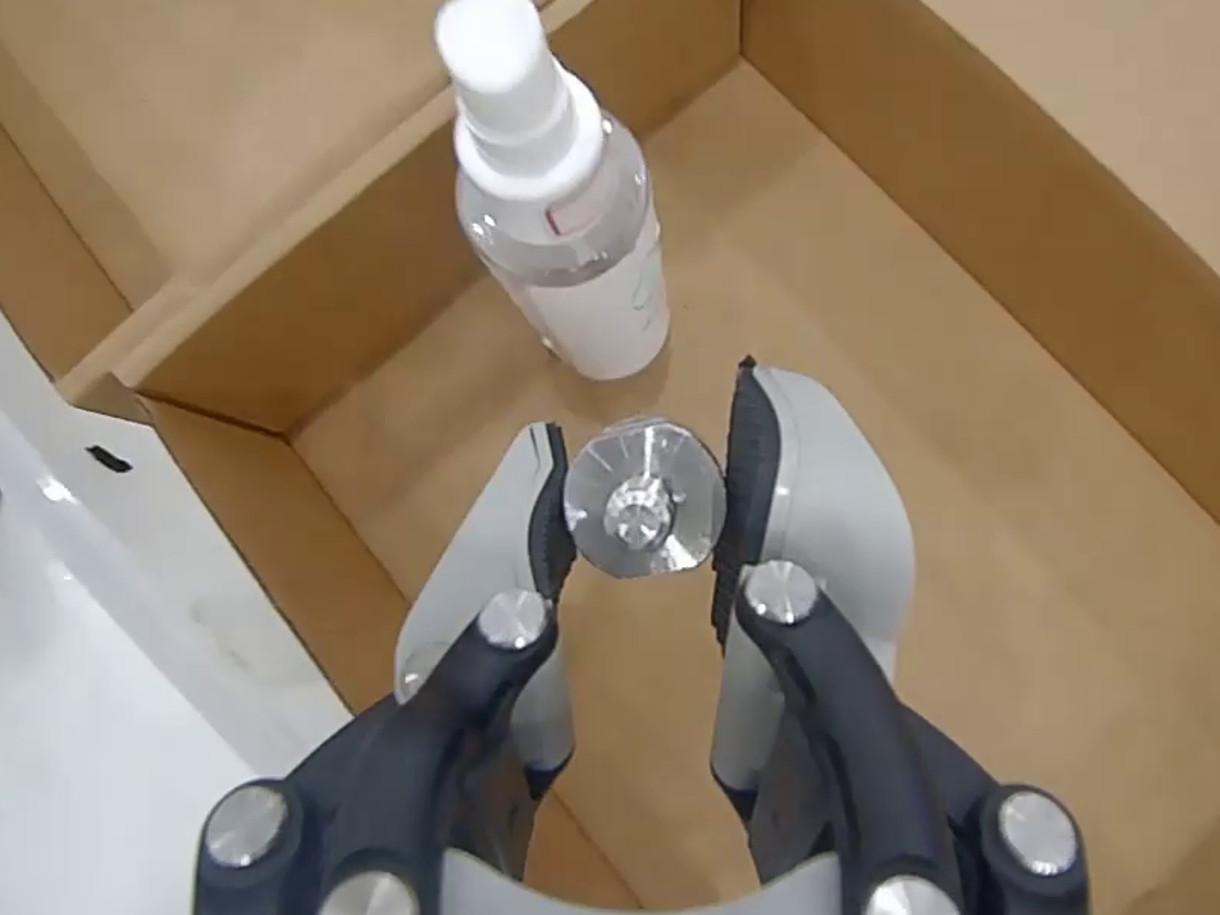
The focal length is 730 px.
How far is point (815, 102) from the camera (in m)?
0.239
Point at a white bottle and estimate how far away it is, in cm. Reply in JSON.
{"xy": [552, 186], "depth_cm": 12.5}
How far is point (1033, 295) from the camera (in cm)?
21.8
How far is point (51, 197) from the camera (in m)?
0.261
